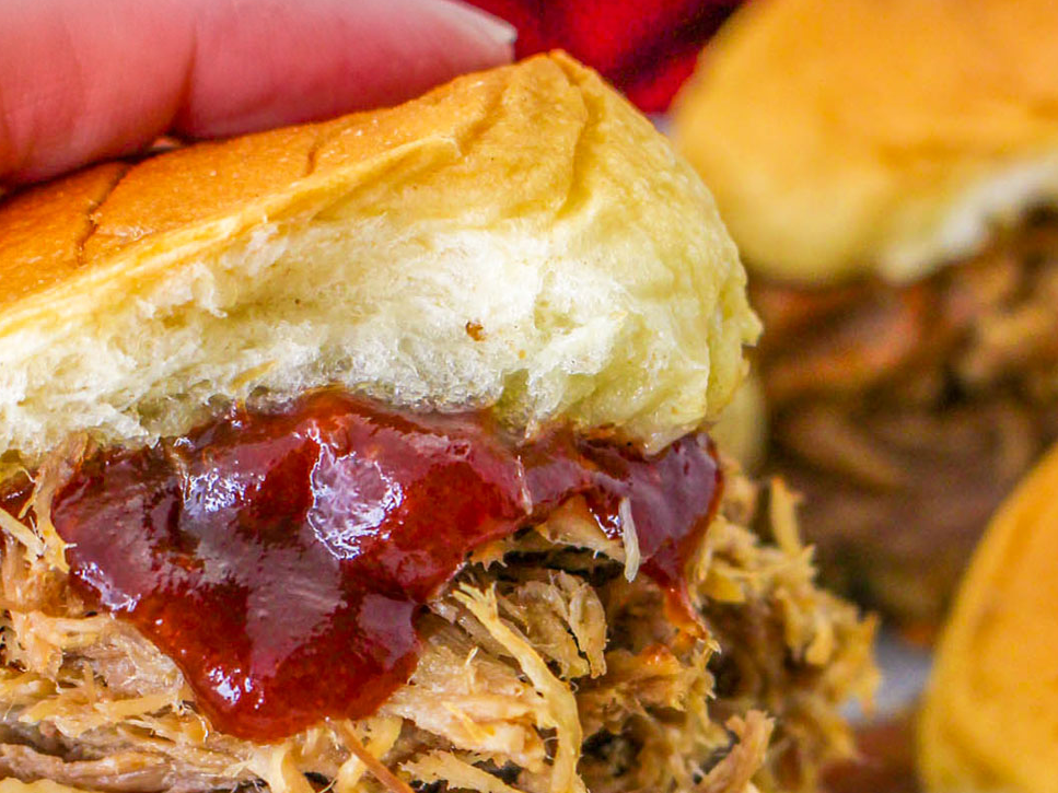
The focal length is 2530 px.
* **estimated depth of the glossy barbecue sauce:** 6.7 inches.
* **the crisp bun crust located at [307, 292] / the glossy barbecue sauce located at [343, 540] distance:** 0.7 inches.
* **the glossy barbecue sauce len:** 1.7 inches.
